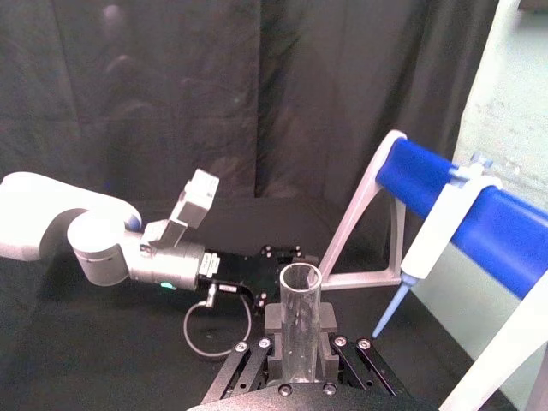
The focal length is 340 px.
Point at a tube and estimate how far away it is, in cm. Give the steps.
Location: (300, 277)
Edges: (282, 322), (318, 322)
Apparent size = 318 − 282 = 36 px
Physical size ≈ 1.5 cm
Distance from the camera = focal length × physical size ÷ apparent size = 340 × 1.5 ÷ 36 = 14.2 cm
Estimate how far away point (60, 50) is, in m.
0.629
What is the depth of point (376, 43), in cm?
72.7
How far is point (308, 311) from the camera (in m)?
0.134
